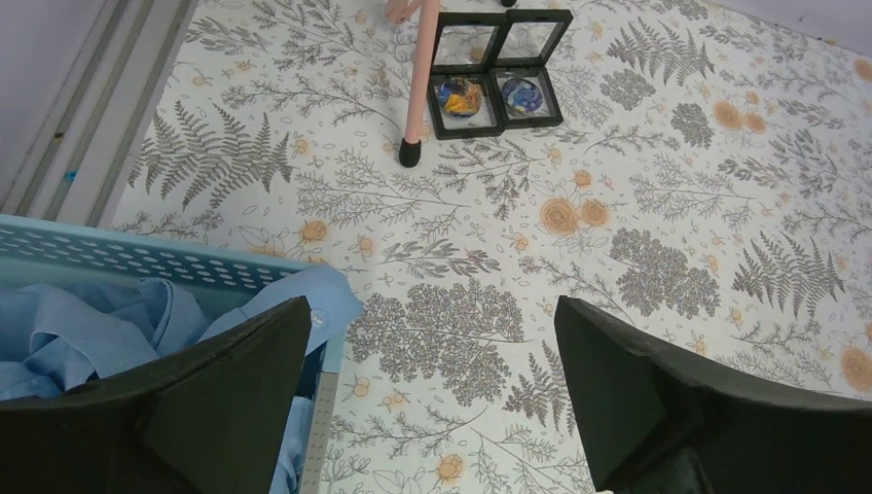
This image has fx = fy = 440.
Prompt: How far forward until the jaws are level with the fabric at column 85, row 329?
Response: 2.8 cm

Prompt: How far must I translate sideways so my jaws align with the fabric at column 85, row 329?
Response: left by 17.3 cm

